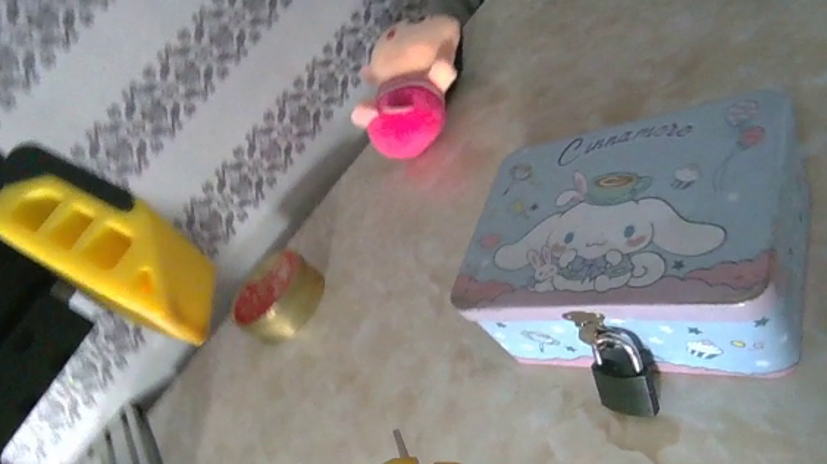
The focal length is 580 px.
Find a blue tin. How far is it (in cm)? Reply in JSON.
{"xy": [641, 228], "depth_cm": 29.2}
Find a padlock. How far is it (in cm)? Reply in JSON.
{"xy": [626, 372], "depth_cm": 30.3}
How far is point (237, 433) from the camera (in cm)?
54.8
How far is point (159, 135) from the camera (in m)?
0.678
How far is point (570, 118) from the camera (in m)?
0.510
